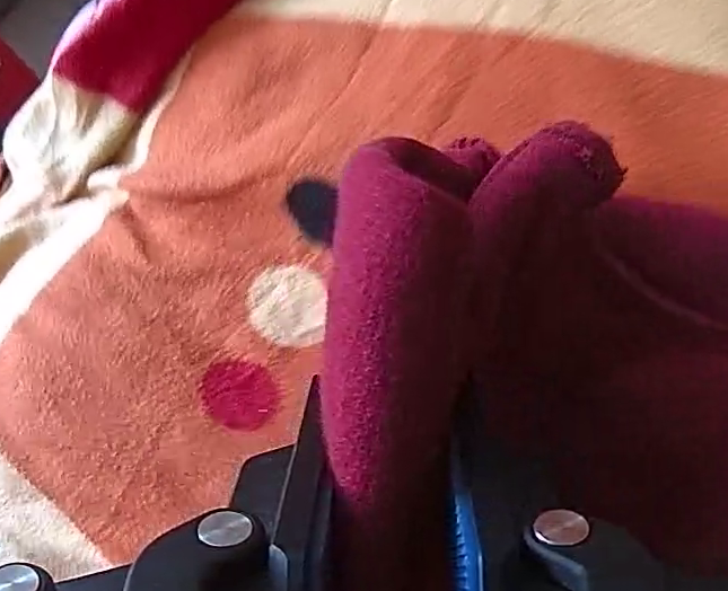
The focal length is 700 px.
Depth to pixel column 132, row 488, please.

Roughly 0.250 m from the viewpoint.

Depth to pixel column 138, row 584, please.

Roughly 0.075 m from the viewpoint.

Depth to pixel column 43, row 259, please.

Roughly 0.315 m from the viewpoint.

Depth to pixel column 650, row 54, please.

Roughly 0.206 m from the viewpoint.

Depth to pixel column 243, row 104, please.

Roughly 0.282 m from the viewpoint.

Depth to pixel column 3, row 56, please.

Roughly 1.357 m from the viewpoint.

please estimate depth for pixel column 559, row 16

About 0.226 m from the camera.

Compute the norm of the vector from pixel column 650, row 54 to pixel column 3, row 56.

It's about 1.539 m.

